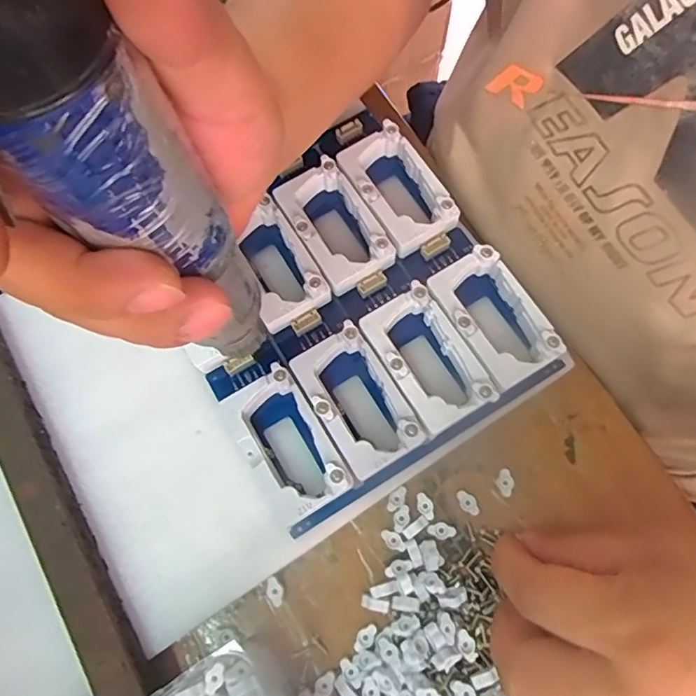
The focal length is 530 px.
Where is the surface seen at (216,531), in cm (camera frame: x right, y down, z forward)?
(-6.4, 9.0, 25.9)

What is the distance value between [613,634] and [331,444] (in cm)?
13.2

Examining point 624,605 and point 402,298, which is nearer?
point 624,605

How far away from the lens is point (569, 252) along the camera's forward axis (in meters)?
0.263

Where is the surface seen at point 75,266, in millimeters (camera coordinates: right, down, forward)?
(-69, -21, 134)

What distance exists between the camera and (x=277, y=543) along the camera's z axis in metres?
0.256

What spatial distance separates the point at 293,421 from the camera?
27.1cm

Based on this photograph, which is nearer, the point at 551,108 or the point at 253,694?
the point at 253,694

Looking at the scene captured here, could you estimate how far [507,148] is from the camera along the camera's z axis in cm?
27.5

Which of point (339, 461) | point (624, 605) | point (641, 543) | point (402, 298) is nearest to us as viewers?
point (624, 605)

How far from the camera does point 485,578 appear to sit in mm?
253

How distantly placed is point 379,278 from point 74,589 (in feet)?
0.682

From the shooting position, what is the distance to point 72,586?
238mm

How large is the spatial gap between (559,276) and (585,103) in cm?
8.0

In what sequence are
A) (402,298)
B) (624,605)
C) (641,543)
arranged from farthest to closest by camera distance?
1. (402,298)
2. (641,543)
3. (624,605)

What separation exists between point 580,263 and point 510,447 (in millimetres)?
99

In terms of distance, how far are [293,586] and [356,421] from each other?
0.284 ft

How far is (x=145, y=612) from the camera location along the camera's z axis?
9.76 inches

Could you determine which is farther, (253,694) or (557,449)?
(557,449)

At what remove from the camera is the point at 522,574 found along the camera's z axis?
211 mm

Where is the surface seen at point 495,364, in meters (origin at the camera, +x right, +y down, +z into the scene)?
(0.072, 0.008, 0.259)

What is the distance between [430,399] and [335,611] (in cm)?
11.3

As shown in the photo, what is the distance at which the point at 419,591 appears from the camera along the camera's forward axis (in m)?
0.249
